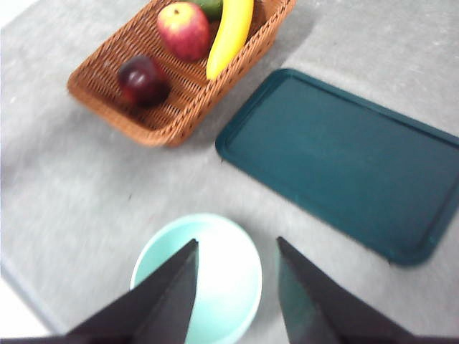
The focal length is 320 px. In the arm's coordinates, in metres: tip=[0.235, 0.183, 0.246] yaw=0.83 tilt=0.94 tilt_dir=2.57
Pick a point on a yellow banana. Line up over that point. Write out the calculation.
Yellow banana: pixel (231, 33)
Spot straight below the gripper: (286, 321)
Gap right in the image ≈ -0.040 m
Gap up in the image ≈ 0.332 m
Image right, in the arm's axes = (cos(yaw), sin(yaw)) = (cos(0.83), sin(0.83)) = (0.675, 0.738)
Image up, in the arm's axes = (-sin(yaw), cos(yaw)) = (-0.738, 0.675)
Move = gap right × image right + gap up × image up = -0.040 × (0.675, 0.738) + 0.332 × (-0.738, 0.675) = (-0.272, 0.195) m
Target = tip + move = (0.235, 0.183) + (-0.272, 0.195) = (-0.037, 0.378) m
Distance to move = √((-0.272)² + 0.195²) = 0.335 m
Lined up to begin with (within 0.02 m)? 0.335 ≥ 0.02, so no
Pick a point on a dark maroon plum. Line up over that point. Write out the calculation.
Dark maroon plum: pixel (143, 80)
Spot straight below the gripper: (286, 321)
Gap right in the image ≈ -0.152 m
Gap up in the image ≈ 0.270 m
Image right, in the arm's axes = (cos(yaw), sin(yaw)) = (cos(0.83), sin(0.83)) = (0.675, 0.738)
Image up, in the arm's axes = (-sin(yaw), cos(yaw)) = (-0.738, 0.675)
Move = gap right × image right + gap up × image up = -0.152 × (0.675, 0.738) + 0.270 × (-0.738, 0.675) = (-0.302, 0.070) m
Target = tip + move = (0.235, 0.183) + (-0.302, 0.070) = (-0.067, 0.253) m
Distance to move = √((-0.302)² + 0.070²) = 0.310 m
Lined up to begin with (within 0.02 m)? 0.310 ≥ 0.02, so no
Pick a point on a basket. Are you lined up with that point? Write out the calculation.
Basket: pixel (107, 89)
Spot straight below the gripper: (286, 321)
Gap right in the image ≈ -0.227 m
Gap up in the image ≈ 0.300 m
Image right, in the arm's axes = (cos(yaw), sin(yaw)) = (cos(0.83), sin(0.83)) = (0.675, 0.738)
Image up, in the arm's axes = (-sin(yaw), cos(yaw)) = (-0.738, 0.675)
Move = gap right × image right + gap up × image up = -0.227 × (0.675, 0.738) + 0.300 × (-0.738, 0.675) = (-0.375, 0.035) m
Target = tip + move = (0.235, 0.183) + (-0.375, 0.035) = (-0.140, 0.218) m
Distance to move = √((-0.375)² + 0.035²) = 0.377 m
Lined up (within 0.02 m)? 0.377 ≥ 0.02, so no
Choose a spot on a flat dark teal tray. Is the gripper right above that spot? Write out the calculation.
Flat dark teal tray: pixel (344, 162)
Spot straight below the gripper: (286, 321)
Gap right in the image ≈ 0.079 m
Gap up in the image ≈ 0.164 m
Image right, in the arm's axes = (cos(yaw), sin(yaw)) = (cos(0.83), sin(0.83)) = (0.675, 0.738)
Image up, in the arm's axes = (-sin(yaw), cos(yaw)) = (-0.738, 0.675)
Move = gap right × image right + gap up × image up = 0.079 × (0.675, 0.738) + 0.164 × (-0.738, 0.675) = (-0.068, 0.169) m
Target = tip + move = (0.235, 0.183) + (-0.068, 0.169) = (0.167, 0.352) m
Distance to move = √((-0.068)² + 0.169²) = 0.182 m
Lined up (within 0.02 m)? 0.182 ≥ 0.02, so no
